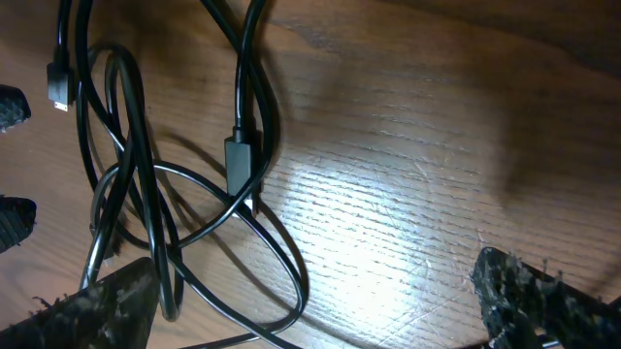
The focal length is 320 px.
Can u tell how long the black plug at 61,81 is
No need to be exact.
It's 3 centimeters long.
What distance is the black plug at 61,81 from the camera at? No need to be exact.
16 centimeters.
